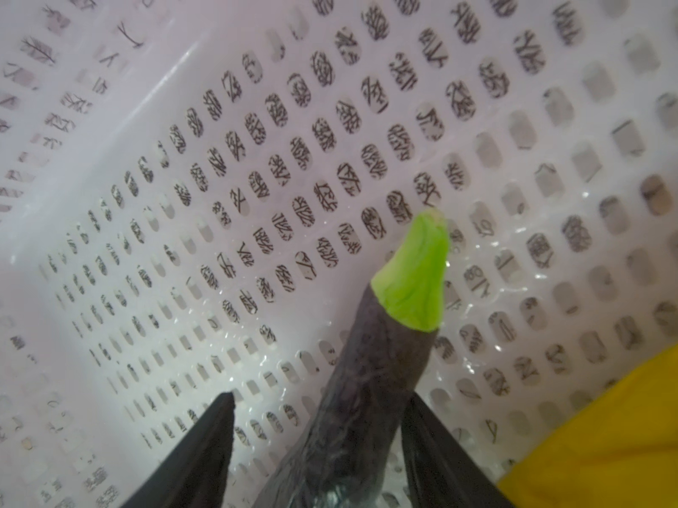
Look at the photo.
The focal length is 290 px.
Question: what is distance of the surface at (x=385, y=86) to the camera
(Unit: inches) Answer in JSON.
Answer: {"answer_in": 3.6}

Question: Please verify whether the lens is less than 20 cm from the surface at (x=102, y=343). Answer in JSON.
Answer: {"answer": true}

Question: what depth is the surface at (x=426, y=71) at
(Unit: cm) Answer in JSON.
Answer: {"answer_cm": 8.8}

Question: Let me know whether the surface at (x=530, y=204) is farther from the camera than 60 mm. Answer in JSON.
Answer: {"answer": true}

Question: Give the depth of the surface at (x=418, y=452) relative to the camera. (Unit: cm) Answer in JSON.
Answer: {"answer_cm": 8.1}

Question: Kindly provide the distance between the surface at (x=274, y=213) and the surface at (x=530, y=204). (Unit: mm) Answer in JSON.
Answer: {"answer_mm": 85}

